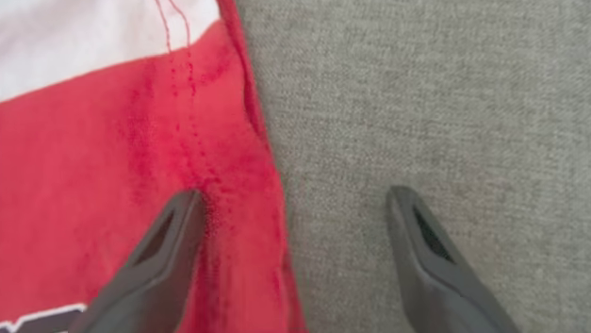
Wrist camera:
### What depth does the camera see point x=382, y=205 at in mm? Format: JSON
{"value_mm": 103}

### Please compute the straight-line distance between point x=513, y=109 and point x=577, y=167. Measure in mm. Format: JSON
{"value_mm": 19}

### If I'm looking through this camera, how far away is point x=305, y=59 in mm? Format: JSON
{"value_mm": 121}

### Compute the depth of point x=123, y=227 in camera coordinates. Measure in mm. Format: JSON
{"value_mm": 108}

### what depth is point x=388, y=103 at
Measure in mm. Format: JSON
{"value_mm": 112}

